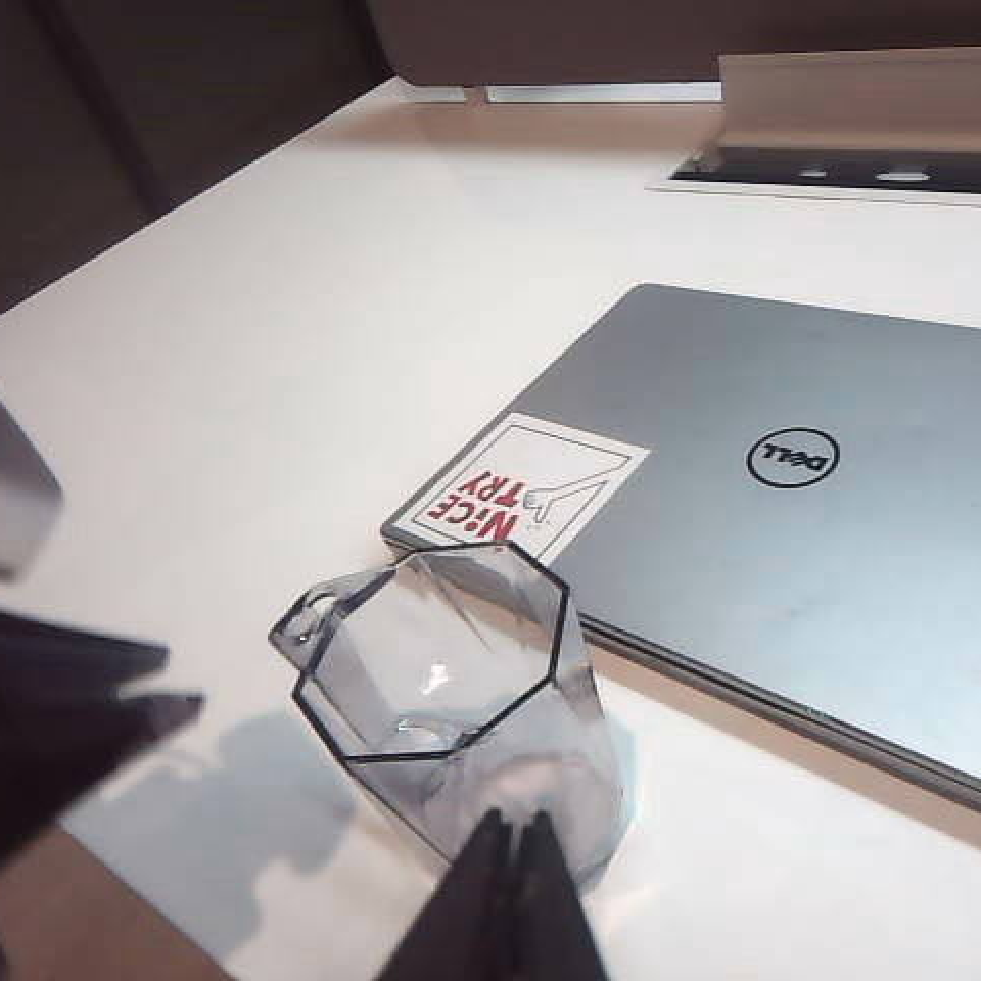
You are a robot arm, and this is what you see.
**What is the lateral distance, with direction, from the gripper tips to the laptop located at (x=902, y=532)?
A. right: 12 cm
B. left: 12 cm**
A

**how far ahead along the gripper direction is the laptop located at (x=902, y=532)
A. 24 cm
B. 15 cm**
A

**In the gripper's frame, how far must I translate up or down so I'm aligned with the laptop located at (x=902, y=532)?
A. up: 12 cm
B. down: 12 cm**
B

